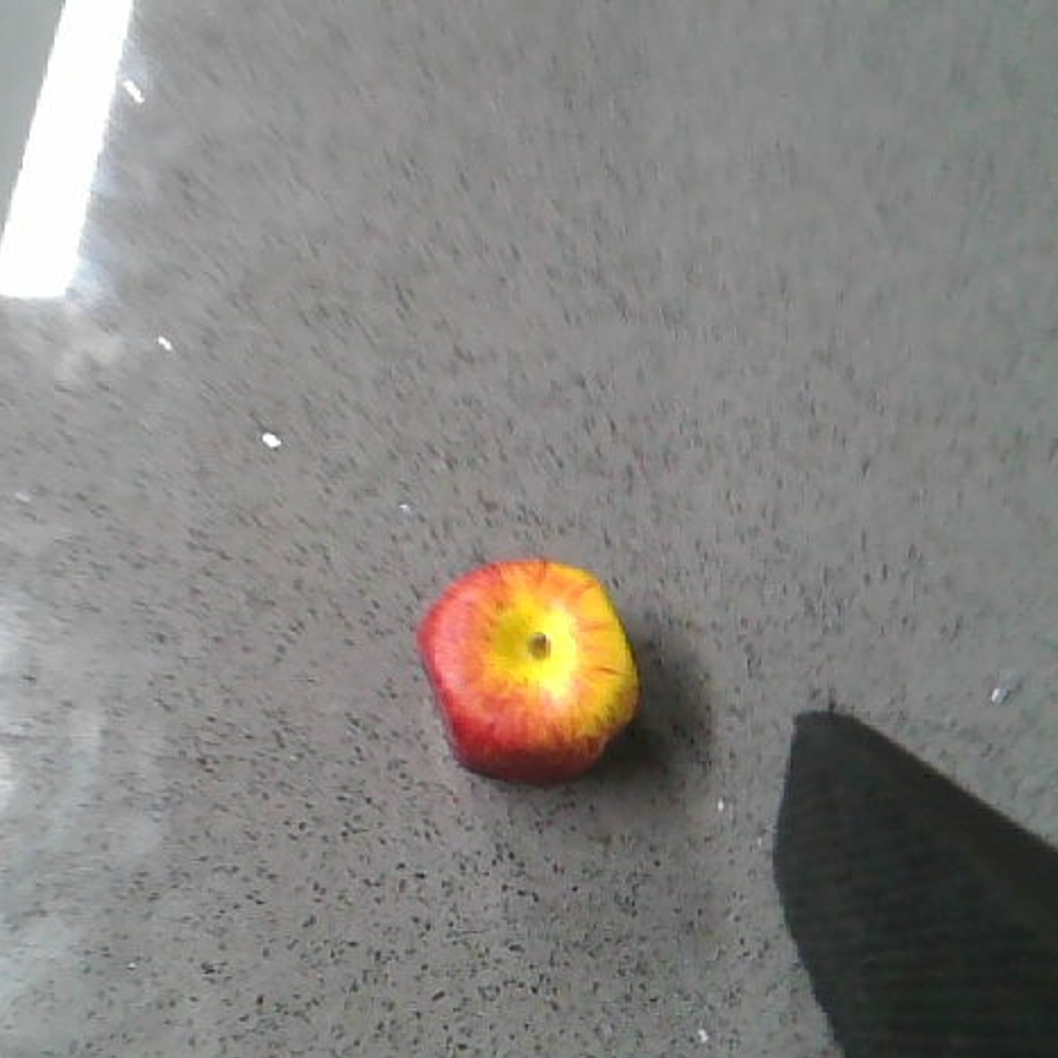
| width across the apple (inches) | 2.3 |
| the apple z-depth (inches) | 13.2 |
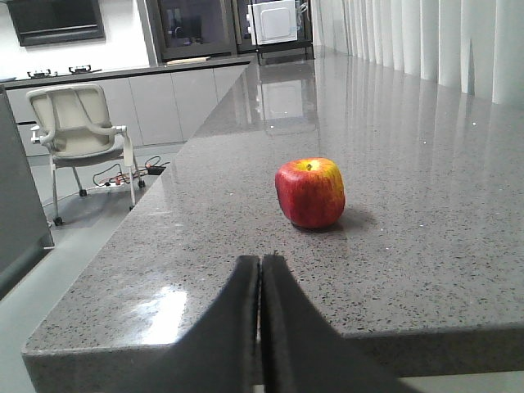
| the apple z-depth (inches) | 15.2 |
